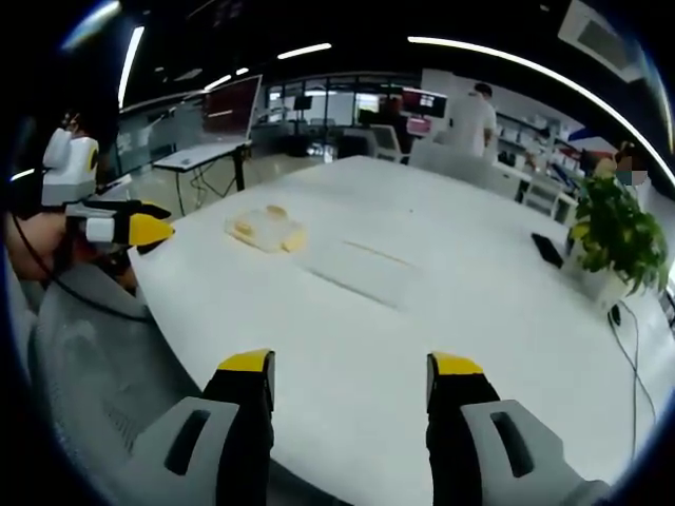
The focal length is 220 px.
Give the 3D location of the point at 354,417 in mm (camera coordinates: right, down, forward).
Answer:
(8, 159, 178)

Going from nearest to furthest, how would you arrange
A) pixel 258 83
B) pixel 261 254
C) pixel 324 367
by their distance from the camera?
pixel 324 367, pixel 261 254, pixel 258 83

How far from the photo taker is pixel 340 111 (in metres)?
4.458

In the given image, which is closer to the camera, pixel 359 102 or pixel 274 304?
pixel 274 304

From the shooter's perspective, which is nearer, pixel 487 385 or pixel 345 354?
pixel 487 385

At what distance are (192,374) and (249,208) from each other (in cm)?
45.0

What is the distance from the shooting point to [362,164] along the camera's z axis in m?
1.000

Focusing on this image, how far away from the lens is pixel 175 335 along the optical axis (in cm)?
22.4

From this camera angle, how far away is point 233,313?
271mm

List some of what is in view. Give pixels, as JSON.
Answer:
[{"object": "thin dark cable", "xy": [81, 299]}]

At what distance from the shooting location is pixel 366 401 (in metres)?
0.194

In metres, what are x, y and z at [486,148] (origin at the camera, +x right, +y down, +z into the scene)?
(1.682, -1.297, 2.073)

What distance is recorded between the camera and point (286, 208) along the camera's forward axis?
0.547 meters

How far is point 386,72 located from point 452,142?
12.957 feet

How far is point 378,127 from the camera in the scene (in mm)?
2290

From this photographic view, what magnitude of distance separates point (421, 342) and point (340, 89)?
595.0cm

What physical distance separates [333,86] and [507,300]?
589.5cm

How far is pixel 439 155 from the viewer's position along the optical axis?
1.034m
